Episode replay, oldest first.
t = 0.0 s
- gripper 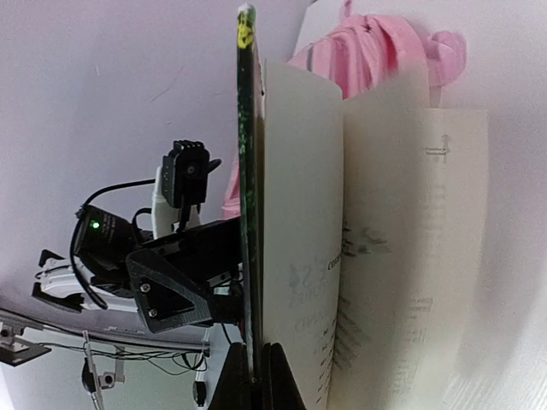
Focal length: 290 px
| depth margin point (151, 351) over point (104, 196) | 136 mm. |
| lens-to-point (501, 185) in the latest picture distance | 191 mm. |
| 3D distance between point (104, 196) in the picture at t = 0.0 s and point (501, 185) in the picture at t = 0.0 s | 722 mm. |
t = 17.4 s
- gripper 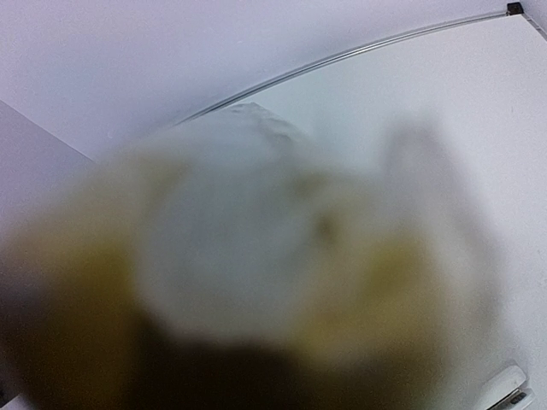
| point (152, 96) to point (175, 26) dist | 195 mm. |
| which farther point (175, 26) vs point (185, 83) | Point (185, 83). |
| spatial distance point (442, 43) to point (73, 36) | 668 mm. |
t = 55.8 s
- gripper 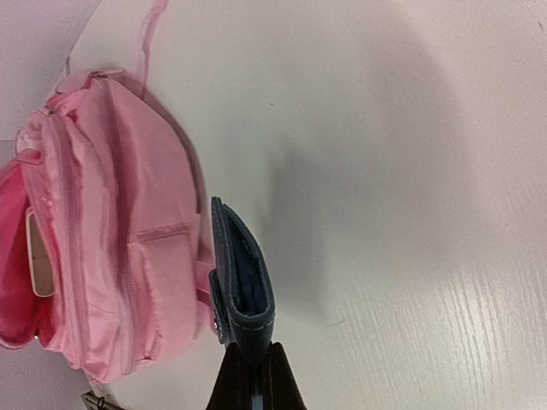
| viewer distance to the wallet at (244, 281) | 92 mm. |
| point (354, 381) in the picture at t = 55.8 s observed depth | 186 mm. |
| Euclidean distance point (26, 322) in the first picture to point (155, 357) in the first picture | 408 mm. |
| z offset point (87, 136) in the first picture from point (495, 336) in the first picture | 419 mm. |
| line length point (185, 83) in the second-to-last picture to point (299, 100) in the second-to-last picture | 259 mm. |
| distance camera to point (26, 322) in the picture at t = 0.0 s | 599 mm. |
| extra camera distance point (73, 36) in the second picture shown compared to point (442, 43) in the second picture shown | 68 mm. |
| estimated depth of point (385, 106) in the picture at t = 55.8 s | 162 mm. |
